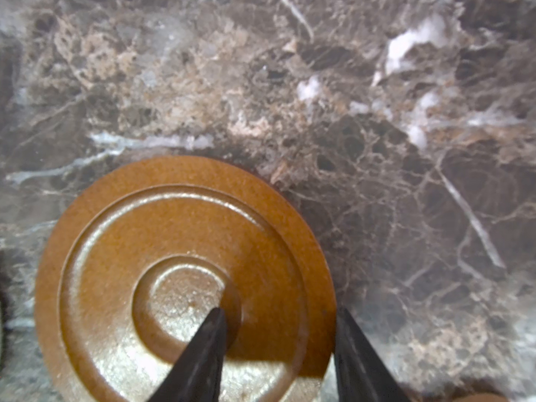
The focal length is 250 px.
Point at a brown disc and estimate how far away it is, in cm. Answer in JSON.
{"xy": [178, 238], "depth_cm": 8.8}
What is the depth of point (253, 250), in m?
0.088
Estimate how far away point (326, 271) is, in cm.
8.7
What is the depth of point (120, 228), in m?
0.088
